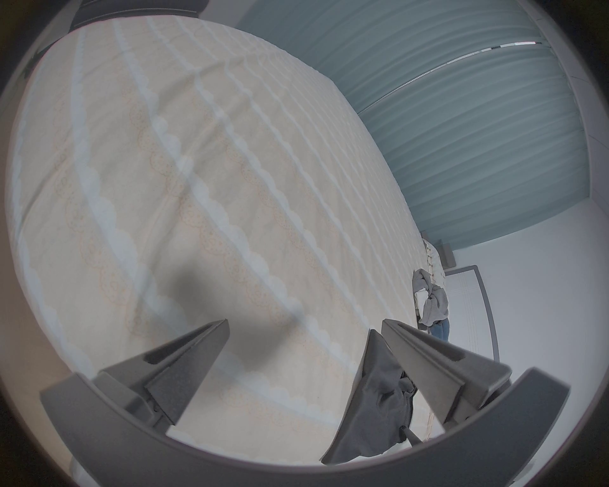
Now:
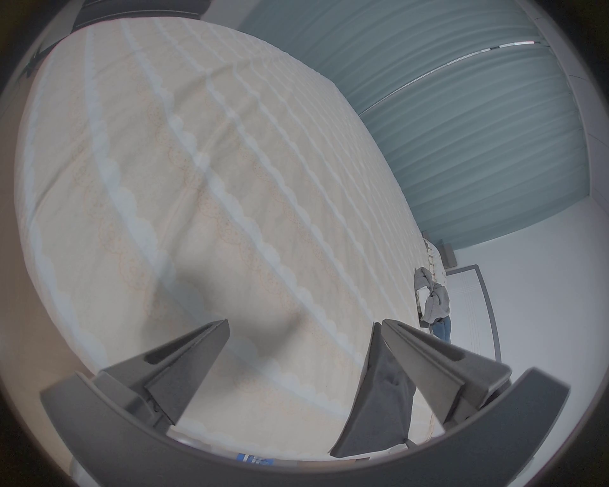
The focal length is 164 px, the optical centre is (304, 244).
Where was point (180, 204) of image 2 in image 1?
[161, 213]
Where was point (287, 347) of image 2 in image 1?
[276, 360]
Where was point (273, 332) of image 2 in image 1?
[261, 346]
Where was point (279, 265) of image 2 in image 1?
[267, 276]
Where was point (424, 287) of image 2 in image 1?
[423, 289]
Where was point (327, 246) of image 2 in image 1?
[321, 253]
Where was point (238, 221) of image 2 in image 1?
[223, 229]
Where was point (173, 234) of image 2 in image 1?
[153, 246]
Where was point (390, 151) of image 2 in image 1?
[389, 150]
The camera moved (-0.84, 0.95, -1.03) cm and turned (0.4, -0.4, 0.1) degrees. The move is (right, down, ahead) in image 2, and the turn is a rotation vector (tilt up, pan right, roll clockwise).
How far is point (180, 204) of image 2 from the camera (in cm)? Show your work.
Same point in image 1: (161, 213)
Lens distortion: too large to triangulate
Depth by eye ≈ 10.7 cm
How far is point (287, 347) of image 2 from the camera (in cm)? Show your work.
Same point in image 1: (276, 360)
Lens distortion: too large to triangulate
Depth by eye ≈ 13.5 cm
